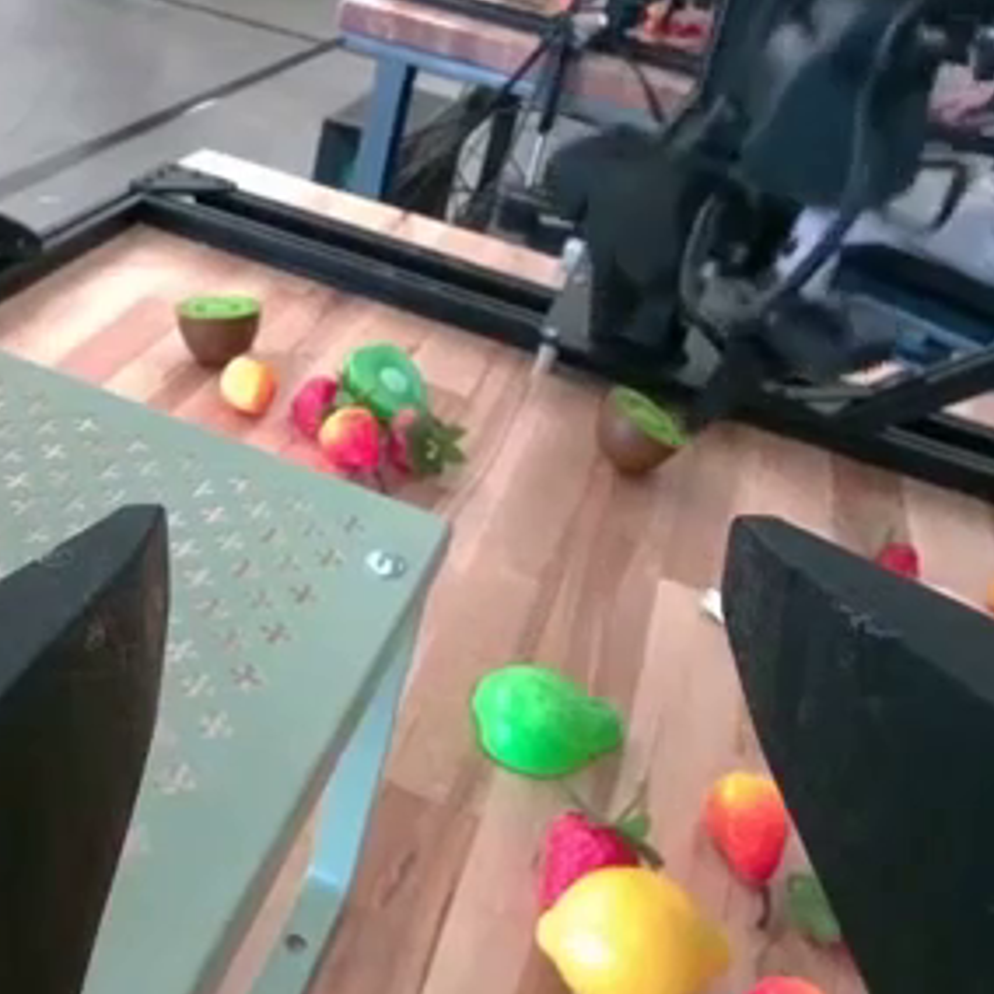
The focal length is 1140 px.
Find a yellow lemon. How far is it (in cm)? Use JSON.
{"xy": [635, 950], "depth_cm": 33.5}
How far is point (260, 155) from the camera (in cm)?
358.8
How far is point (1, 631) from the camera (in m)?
0.078
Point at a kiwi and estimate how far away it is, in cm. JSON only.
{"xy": [642, 432], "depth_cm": 63.0}
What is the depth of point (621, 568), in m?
0.565
